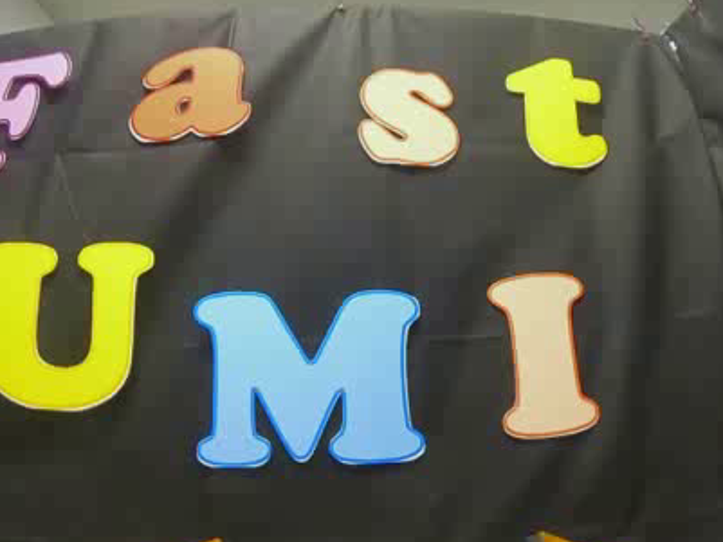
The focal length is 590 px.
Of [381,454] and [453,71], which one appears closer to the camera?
[381,454]

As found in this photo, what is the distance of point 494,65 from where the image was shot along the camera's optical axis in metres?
1.077

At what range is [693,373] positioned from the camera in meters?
0.839

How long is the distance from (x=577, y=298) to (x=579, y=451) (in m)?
0.283

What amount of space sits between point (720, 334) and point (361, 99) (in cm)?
79.8

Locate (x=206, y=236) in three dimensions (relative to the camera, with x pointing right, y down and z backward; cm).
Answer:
(-25.7, -6.6, -94.0)

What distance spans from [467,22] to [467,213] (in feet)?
1.693

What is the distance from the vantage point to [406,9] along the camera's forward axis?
1.126 metres

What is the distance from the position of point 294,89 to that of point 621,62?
0.703 m

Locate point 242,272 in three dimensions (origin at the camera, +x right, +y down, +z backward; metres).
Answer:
(-0.191, 0.002, -0.920)

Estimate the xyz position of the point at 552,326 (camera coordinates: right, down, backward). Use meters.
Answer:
(0.304, 0.099, -0.888)

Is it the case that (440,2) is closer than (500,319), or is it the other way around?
(500,319)

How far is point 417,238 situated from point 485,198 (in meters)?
0.148

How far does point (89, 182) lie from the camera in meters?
0.930

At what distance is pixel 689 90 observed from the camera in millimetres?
1089

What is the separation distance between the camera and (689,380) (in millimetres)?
835

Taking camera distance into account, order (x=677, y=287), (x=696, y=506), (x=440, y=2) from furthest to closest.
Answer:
(x=440, y=2), (x=677, y=287), (x=696, y=506)

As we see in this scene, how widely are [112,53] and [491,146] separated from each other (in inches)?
30.66

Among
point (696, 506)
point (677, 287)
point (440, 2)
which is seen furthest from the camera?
point (440, 2)

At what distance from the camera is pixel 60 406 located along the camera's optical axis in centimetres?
81.1

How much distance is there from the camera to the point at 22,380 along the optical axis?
80.9cm

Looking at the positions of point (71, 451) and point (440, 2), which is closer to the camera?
point (71, 451)

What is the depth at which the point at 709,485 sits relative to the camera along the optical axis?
754mm
